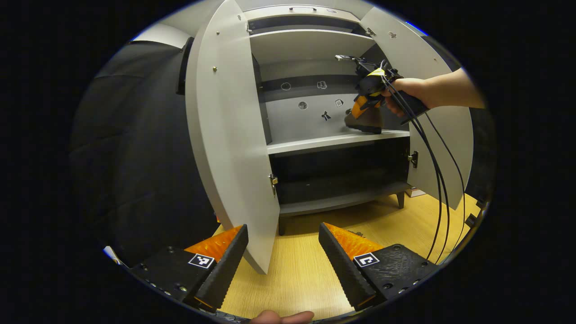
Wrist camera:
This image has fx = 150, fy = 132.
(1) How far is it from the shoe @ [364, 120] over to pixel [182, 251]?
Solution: The distance is about 45.6 centimeters.
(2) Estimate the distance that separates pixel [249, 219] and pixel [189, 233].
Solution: Straight line: 76.2 centimeters.
